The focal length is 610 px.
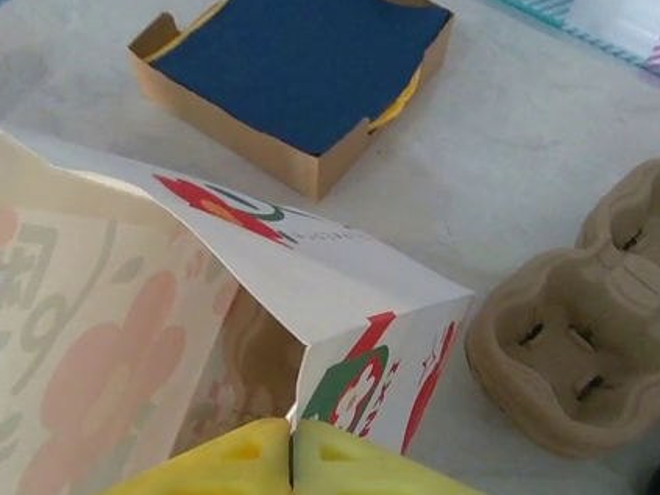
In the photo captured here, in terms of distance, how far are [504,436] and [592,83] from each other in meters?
0.35

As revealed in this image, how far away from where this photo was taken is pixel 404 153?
535 millimetres

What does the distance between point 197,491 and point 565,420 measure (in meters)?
0.31

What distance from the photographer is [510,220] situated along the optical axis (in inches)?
19.85

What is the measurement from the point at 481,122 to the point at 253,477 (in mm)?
522

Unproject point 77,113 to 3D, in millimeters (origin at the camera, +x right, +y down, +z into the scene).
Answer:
(-233, -124, 543)

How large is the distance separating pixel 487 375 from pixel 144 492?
1.091 feet

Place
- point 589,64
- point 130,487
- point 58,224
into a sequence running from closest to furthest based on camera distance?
point 130,487 → point 58,224 → point 589,64

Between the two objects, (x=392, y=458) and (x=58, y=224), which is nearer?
(x=392, y=458)

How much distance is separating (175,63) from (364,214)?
0.22 meters

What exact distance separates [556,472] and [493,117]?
30.0cm

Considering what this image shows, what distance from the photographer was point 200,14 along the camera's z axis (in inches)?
24.22

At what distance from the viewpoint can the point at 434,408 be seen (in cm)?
42.6

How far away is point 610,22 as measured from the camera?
0.61m

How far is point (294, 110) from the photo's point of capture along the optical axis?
1.654 feet

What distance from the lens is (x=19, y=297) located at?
0.17 meters

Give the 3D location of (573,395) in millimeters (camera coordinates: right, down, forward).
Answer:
(149, 91, 393)

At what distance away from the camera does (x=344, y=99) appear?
512 mm

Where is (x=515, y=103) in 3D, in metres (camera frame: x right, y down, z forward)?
(0.169, -0.132, 0.569)

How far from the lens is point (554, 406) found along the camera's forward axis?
0.35 metres

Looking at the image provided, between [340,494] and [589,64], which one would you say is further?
[589,64]

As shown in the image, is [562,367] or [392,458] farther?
[562,367]

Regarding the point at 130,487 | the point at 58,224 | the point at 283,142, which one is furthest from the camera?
the point at 283,142
